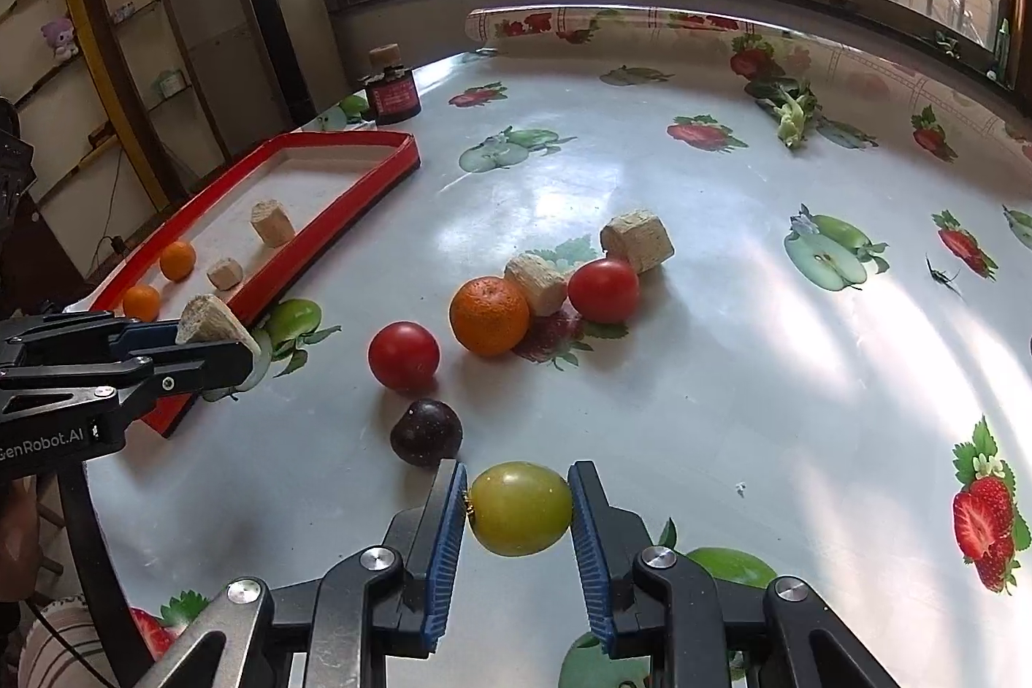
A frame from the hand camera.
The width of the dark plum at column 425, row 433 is 2.6 centimeters.
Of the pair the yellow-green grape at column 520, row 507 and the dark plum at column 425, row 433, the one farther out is the dark plum.
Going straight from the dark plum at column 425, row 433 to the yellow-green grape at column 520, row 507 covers 7.3 centimeters.
